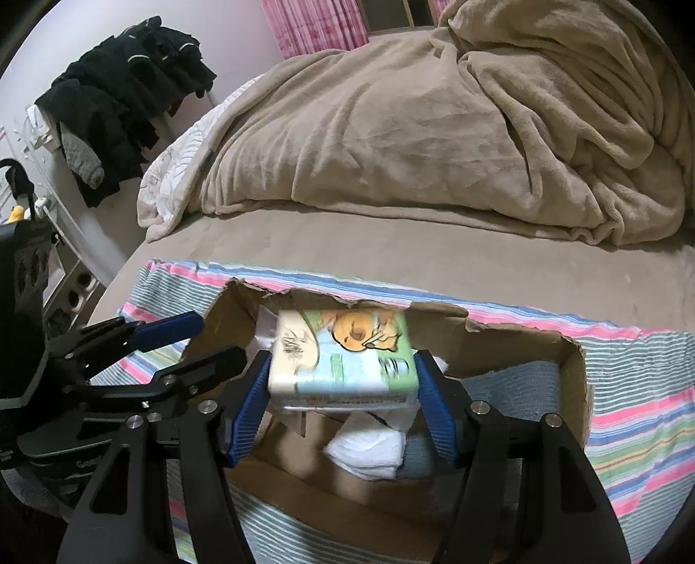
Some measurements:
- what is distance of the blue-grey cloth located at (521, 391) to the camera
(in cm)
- Along the camera's viewing axis, the blue-grey cloth located at (521, 391) is 12.2 cm out.
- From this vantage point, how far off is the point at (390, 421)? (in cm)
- The range from the camera to the point at (390, 421) is 14.0 cm.
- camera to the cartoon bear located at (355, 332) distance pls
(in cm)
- Along the camera's viewing axis, the cartoon bear located at (355, 332) is 11.6 cm out.
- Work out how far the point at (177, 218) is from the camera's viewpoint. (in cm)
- The point at (177, 218) has a depth from the camera of 49.6 cm.
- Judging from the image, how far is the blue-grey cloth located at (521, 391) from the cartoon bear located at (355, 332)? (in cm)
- The Euclidean distance from the blue-grey cloth located at (521, 391) to the cartoon bear located at (355, 332) measures 10.7 cm.
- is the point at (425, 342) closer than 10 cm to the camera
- no
